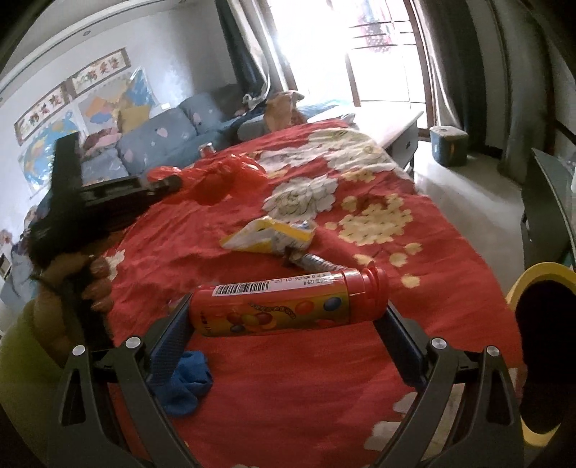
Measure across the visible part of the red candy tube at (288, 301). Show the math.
Actual span ≈ 2.4 cm
Opposite edges: (285, 277), (292, 329)
Span in the image = √((292 − 285)² + (329 − 277)²) = 52 px
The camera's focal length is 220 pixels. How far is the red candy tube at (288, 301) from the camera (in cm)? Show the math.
Distance = focal length × actual span ÷ span in the image = 220 × 2.4 ÷ 52 = 10.2 cm
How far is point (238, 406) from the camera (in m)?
0.125
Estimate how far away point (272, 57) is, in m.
1.965
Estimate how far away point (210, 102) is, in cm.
237.0
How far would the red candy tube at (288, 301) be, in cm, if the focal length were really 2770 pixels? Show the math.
Distance = focal length × actual span ÷ span in the image = 2770 × 2.4 ÷ 52 = 127.8 cm
